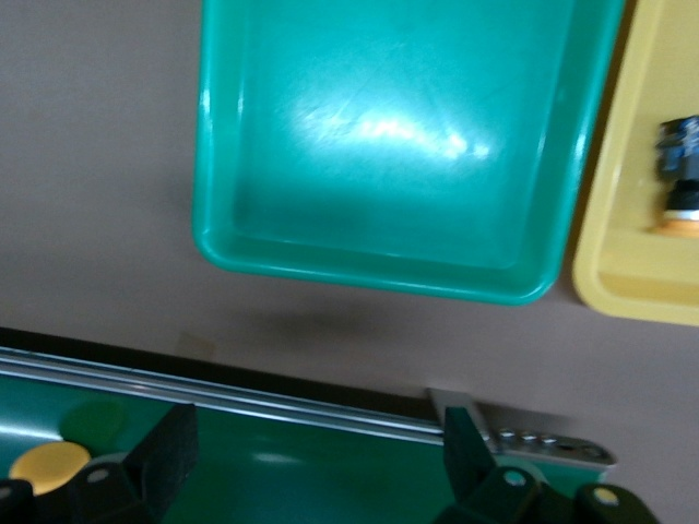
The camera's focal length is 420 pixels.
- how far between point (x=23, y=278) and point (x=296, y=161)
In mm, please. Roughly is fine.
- About 228 mm
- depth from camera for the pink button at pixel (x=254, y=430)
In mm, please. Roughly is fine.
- No pink button visible
